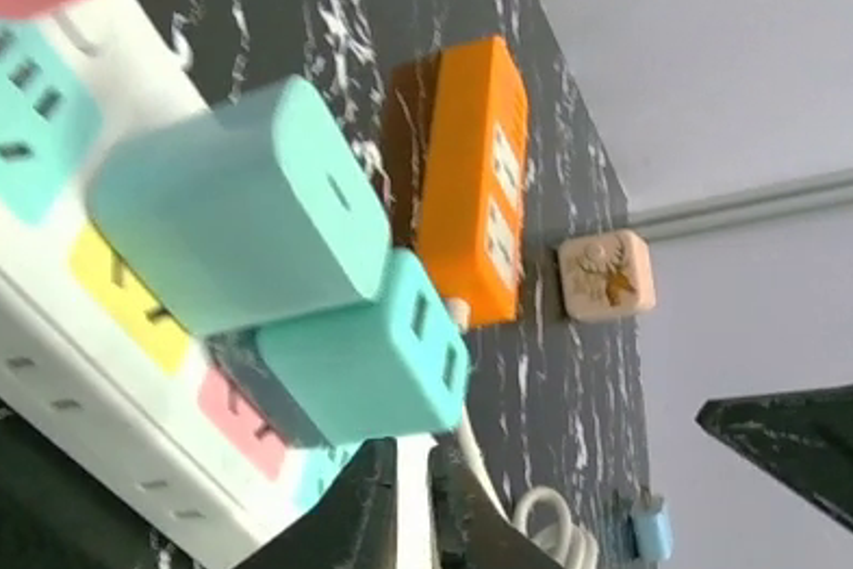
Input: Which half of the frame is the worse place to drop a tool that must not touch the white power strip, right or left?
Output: left
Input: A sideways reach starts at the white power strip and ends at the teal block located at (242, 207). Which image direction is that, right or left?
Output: right
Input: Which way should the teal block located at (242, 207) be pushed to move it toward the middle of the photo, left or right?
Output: right
